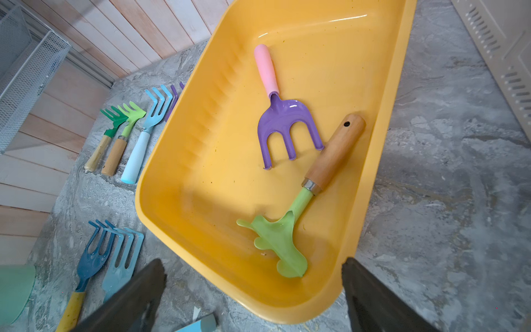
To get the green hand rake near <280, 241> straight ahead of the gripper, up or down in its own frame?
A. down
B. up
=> A
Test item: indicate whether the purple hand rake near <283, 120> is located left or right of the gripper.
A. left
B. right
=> B
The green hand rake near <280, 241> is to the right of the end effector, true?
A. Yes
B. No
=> A
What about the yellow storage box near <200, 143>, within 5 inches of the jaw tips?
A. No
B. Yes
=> A
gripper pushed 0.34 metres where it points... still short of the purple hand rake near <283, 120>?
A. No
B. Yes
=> A
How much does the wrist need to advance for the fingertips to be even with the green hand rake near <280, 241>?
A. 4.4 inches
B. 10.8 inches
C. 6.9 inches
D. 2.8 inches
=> D
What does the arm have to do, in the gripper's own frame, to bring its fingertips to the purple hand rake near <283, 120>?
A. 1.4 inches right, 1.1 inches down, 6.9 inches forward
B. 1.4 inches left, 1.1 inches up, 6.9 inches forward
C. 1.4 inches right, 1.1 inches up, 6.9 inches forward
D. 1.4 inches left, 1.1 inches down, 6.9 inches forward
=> C
